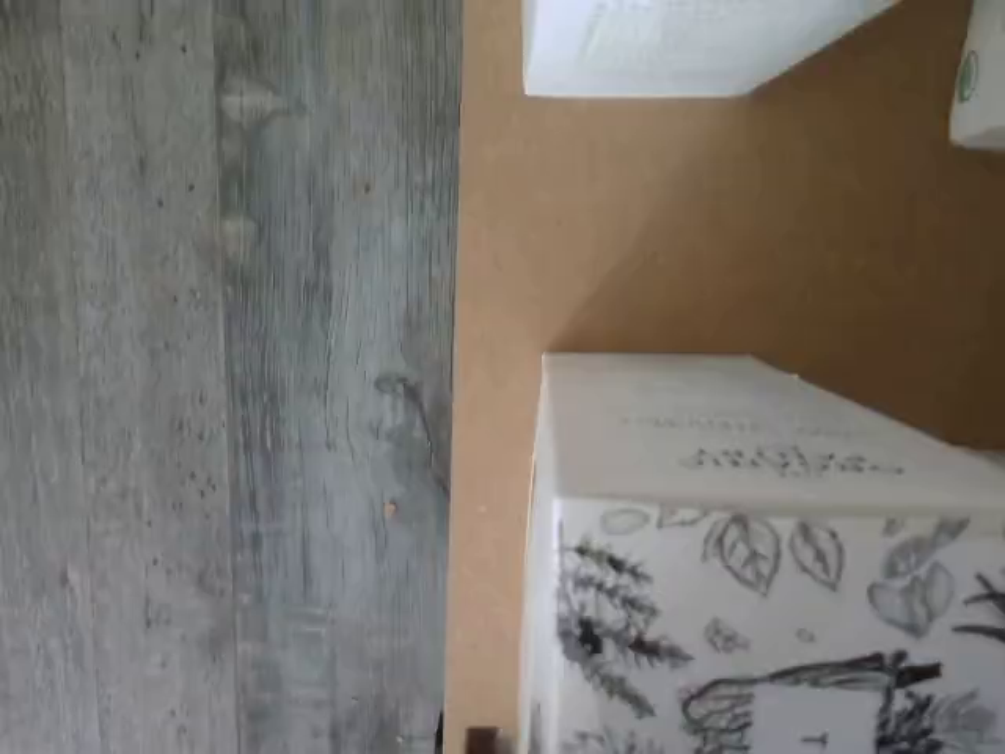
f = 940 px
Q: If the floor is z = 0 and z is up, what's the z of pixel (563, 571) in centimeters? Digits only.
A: 25.5
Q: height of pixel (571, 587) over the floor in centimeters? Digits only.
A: 25.5
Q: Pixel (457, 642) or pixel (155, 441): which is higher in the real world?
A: pixel (457, 642)
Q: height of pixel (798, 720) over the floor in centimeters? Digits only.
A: 25.8
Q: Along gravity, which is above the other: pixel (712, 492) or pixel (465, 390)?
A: pixel (712, 492)
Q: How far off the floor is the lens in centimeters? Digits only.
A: 36.4
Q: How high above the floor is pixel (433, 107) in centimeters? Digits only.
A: 0.0
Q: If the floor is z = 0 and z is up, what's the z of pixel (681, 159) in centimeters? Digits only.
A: 7.3
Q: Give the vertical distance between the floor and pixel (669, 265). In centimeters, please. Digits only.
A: 7.4
